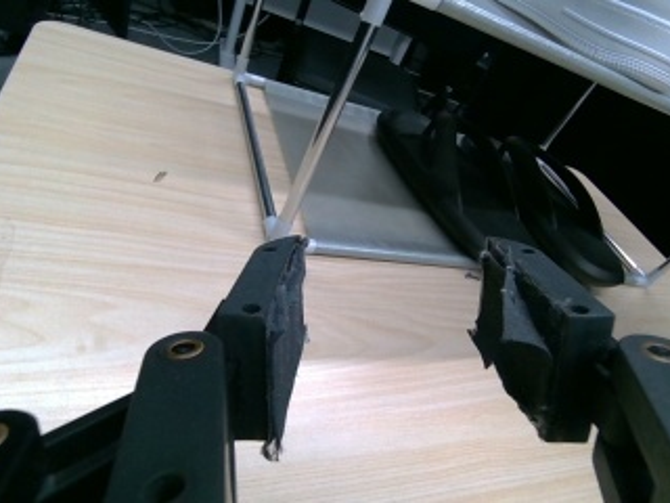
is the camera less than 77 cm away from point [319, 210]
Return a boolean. true
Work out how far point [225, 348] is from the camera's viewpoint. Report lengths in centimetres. Around 7.5 cm.
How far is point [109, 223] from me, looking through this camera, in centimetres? Estimated at 29.6 cm.
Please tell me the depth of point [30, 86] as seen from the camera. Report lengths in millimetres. The depth is 364 mm.
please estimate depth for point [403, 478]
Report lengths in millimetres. Around 245 mm.
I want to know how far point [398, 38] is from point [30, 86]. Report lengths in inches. They're about 77.4 in apart.
